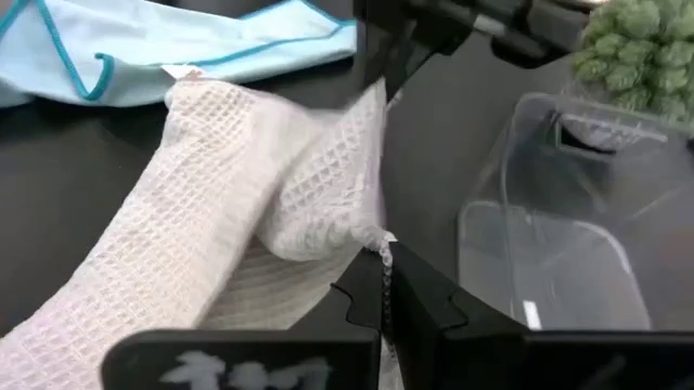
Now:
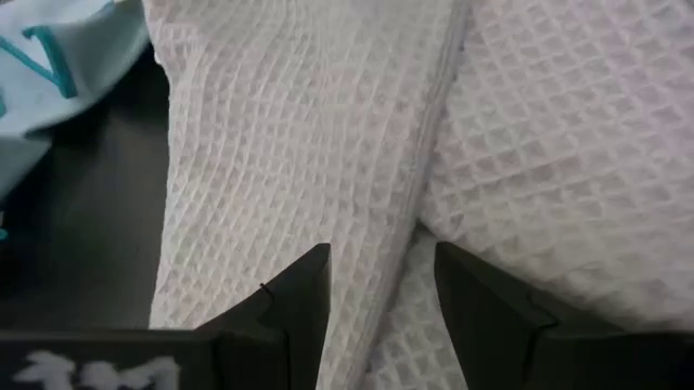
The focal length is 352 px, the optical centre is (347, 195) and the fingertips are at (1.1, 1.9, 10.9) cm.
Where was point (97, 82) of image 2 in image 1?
[113, 101]
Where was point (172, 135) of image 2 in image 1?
[147, 172]
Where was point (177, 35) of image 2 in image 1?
[185, 124]
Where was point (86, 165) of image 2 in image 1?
[43, 134]
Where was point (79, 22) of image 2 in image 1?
[131, 65]
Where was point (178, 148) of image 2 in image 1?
[146, 180]
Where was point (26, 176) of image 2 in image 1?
out of view
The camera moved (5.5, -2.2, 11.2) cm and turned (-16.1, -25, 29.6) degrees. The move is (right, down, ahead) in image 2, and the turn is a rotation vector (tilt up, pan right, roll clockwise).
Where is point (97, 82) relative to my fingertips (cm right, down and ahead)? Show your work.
Same point in image 1: (113, 101)
Lens distortion: small
With the camera's turn undone = (113, 101) rotated by (16.1, 25, -29.6) degrees = (245, 99)
Parallax in x = 245 - 97 = 148 px
Pixels from centre = 245 - 347 = -102 px
Depth = (focal length * move right - pixels from centre * move ahead) / parallax = (352 * 5.5 - (-102) * 11.2) / 148 = (1936 - (-1142.4)) / 148 = 3078.4 / 148 = 20.8 cm
Right of the camera: about -15.0 cm
Down from the camera: about -6.8 cm
From the fingertips = (right, down, depth) - fingertips = (-15.0, -6.8, 20.8) - (1.1, 1.9, 10.9) = (-16.1, -8.7, 9.9) cm
If I closed now, would that point be between the fingertips? no
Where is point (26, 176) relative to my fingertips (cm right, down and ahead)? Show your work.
Same point in image 1: out of view, so can't triangulate
Estimated depth: about 24.0 cm
Right of the camera: about -22.2 cm
Down from the camera: about -1.4 cm
From the fingertips = (right, down, depth) - fingertips = (-22.2, -1.4, 24.0) - (1.1, 1.9, 10.9) = (-23.3, -3.3, 13.1) cm
If I closed now, would that point be between the fingertips? no
